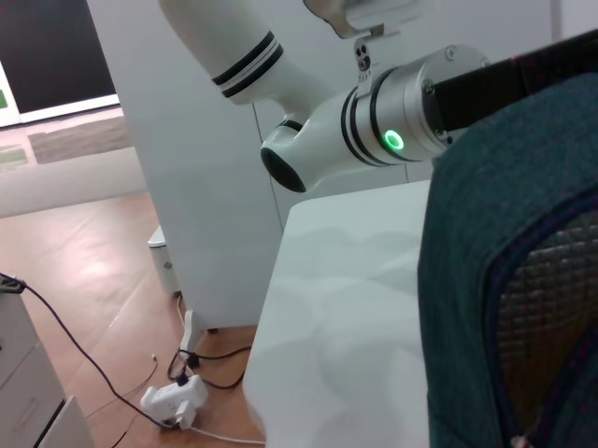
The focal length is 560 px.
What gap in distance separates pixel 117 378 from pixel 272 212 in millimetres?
739

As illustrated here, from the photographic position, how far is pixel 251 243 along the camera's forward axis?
5.429 feet

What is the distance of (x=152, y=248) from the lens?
2091 millimetres

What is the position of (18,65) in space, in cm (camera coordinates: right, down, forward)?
(-198.2, -110.9, 394.4)

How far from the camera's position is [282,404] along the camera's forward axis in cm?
37.4

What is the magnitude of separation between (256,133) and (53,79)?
3083mm

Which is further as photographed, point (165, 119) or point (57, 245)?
point (57, 245)

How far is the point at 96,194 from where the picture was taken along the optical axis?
3.59 meters

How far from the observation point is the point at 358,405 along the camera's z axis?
1.189 ft

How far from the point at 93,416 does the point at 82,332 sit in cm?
52.6

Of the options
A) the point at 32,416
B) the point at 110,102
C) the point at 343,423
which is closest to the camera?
the point at 343,423

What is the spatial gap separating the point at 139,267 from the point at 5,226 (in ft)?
4.47

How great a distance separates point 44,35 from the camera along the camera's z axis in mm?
3808

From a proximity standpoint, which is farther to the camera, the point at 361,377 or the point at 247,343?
the point at 247,343

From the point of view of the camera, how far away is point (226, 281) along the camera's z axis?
173.2cm

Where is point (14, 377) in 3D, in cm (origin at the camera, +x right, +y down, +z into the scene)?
(-58.4, 30.5, 114.6)

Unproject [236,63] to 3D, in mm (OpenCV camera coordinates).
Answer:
(-49, -115, 403)

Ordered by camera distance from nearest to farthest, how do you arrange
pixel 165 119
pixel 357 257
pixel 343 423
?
pixel 343 423 < pixel 357 257 < pixel 165 119

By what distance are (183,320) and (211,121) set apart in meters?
0.83

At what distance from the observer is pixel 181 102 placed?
1496 millimetres

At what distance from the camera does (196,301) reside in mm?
1780

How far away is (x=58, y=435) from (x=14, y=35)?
339.8 cm
